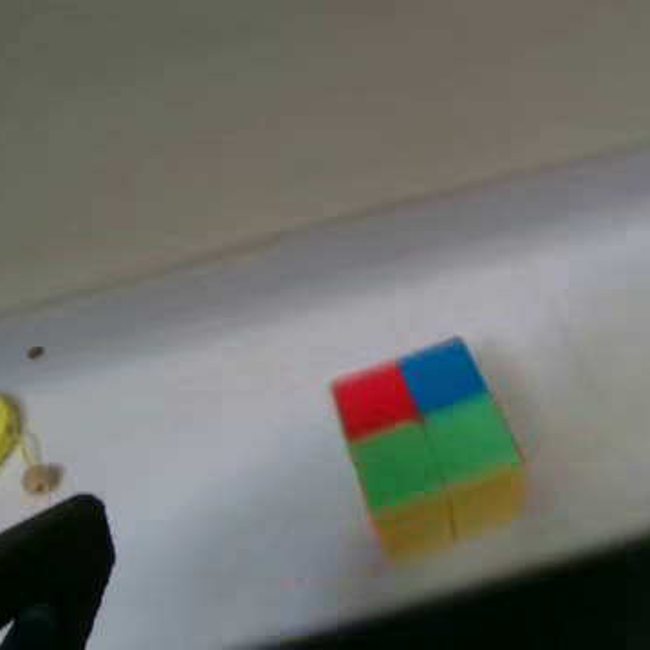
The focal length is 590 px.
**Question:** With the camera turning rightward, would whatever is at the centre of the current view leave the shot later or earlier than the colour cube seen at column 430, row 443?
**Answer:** earlier

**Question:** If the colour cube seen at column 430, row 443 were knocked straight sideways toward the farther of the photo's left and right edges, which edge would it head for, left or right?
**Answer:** left

